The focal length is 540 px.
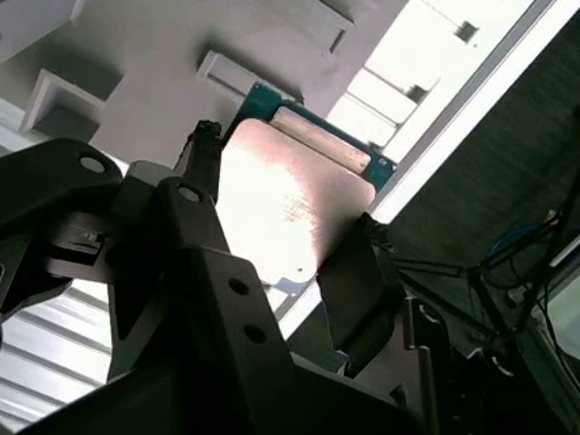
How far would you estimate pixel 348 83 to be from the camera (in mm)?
297

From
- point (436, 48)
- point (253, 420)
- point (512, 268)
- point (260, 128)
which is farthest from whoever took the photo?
point (512, 268)

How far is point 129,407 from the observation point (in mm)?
66

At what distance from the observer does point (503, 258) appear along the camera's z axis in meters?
1.27

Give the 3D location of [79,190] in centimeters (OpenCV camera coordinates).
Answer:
(-3.9, -0.5, 9.6)

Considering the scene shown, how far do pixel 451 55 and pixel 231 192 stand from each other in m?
0.20

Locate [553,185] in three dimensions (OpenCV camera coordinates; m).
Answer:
(0.607, -0.073, 1.300)

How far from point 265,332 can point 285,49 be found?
0.759 feet

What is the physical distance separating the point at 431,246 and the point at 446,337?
130.7 cm

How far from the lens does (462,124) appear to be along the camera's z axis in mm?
321

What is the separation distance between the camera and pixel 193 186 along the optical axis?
114mm

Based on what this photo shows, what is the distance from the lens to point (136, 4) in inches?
10.67

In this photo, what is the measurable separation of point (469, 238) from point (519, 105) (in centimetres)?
34.5

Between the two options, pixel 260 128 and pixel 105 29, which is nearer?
pixel 260 128

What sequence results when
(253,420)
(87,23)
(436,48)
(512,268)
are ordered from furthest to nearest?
(512,268) > (436,48) > (87,23) > (253,420)

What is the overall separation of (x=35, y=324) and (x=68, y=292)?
1.70 inches

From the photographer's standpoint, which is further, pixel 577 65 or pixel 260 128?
pixel 577 65

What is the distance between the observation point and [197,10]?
27.4 centimetres

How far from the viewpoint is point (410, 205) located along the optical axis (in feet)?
4.31

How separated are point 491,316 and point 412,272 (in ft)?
0.83

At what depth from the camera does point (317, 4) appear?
0.27m

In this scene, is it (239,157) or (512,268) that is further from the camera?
(512,268)

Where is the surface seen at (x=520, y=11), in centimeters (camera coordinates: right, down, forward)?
(11.8, -10.6, 29.1)
